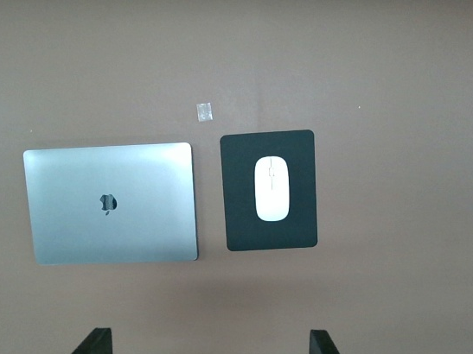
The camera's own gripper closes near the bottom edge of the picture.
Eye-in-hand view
Question: Is the white mouse leftward or rightward of the gripper?
Answer: Compared with the jaws, the white mouse is off to the right.

Question: How far ahead of your fingertips is the white mouse, counting only the way the gripper faces?
Answer: Depth-wise, along the approach, the white mouse lies in front of the fingers by 434 millimetres.

Question: What's the tool-frame vertical offset between the gripper's line and the white mouse?
Answer: To bring the jaws onto the white mouse vertically in the wrist view, the gripper should travel 62 millimetres up.

